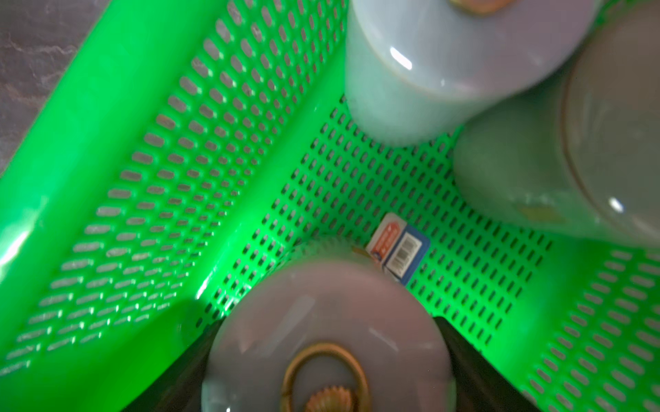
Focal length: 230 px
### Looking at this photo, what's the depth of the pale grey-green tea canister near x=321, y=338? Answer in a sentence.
From where the picture was taken, the pale grey-green tea canister near x=321, y=338 is about 64mm away.

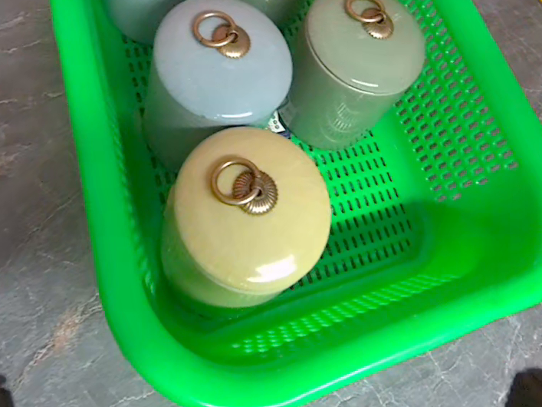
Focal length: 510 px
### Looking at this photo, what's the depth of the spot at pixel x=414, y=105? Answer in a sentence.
From where the picture was taken, the spot at pixel x=414, y=105 is about 380mm away.

